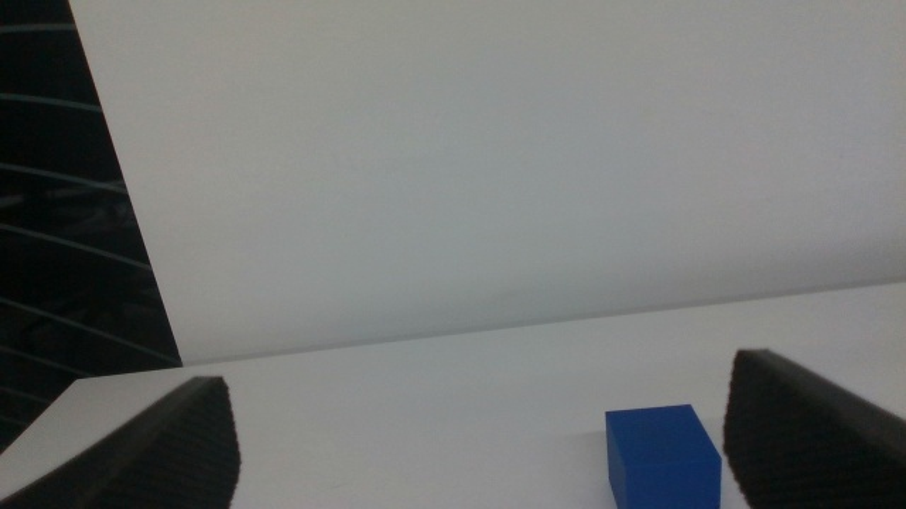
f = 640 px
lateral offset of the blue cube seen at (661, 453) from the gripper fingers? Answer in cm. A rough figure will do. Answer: right 10 centimetres
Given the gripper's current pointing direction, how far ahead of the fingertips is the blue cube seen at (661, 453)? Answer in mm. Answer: 170 millimetres
